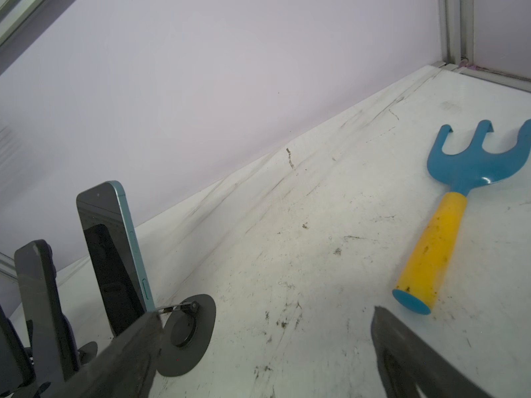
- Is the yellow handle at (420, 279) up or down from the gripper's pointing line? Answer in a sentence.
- It's down.
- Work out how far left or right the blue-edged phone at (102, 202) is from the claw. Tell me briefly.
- Best guess: 14.9 centimetres to the left.
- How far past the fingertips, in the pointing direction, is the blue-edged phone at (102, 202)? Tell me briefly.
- 11.6 centimetres along the approach axis.
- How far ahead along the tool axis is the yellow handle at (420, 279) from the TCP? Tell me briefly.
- 5.7 centimetres more.
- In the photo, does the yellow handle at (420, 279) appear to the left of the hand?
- no
